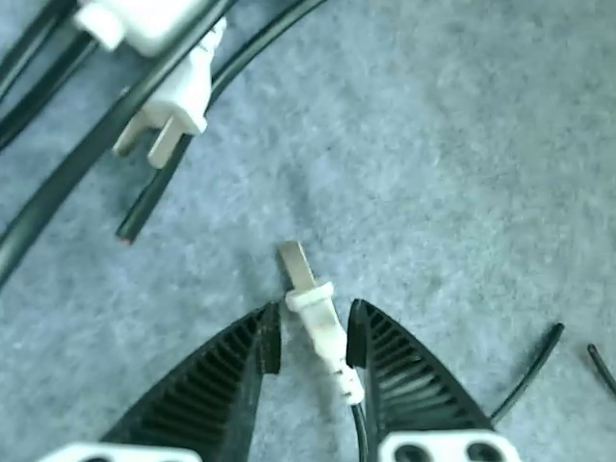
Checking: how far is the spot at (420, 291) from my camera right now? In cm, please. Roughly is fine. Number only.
17
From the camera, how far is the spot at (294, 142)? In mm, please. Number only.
151
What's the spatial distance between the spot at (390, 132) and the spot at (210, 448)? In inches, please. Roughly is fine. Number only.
5
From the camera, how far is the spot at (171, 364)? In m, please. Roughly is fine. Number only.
0.14
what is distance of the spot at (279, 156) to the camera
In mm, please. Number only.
149
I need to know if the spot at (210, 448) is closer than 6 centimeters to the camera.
no
